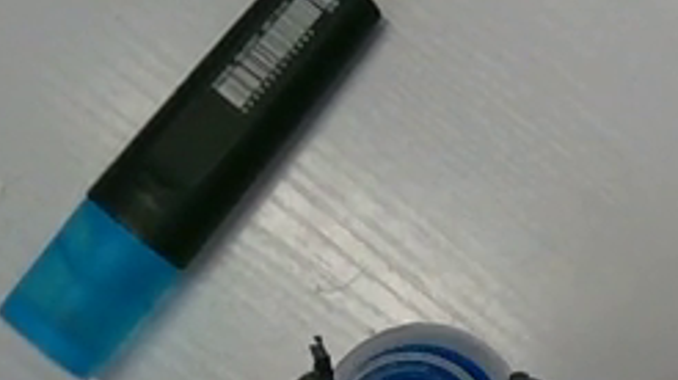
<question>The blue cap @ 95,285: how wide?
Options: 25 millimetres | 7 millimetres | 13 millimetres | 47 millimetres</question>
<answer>25 millimetres</answer>
